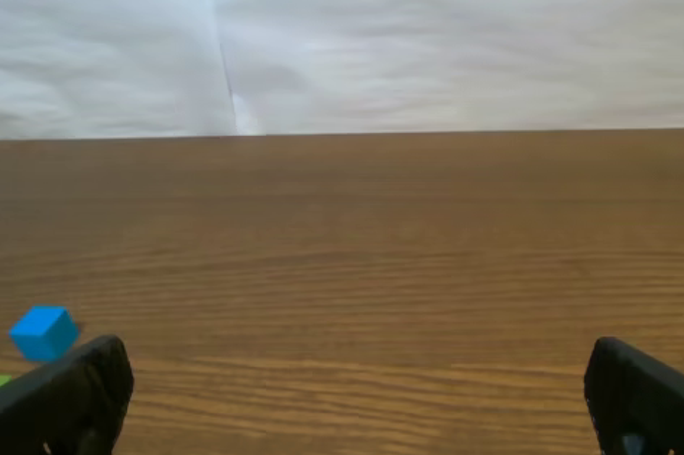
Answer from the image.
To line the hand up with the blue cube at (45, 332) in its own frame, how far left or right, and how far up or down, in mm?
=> 215 left / 148 down
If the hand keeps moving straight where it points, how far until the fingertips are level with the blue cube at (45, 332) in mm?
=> 167
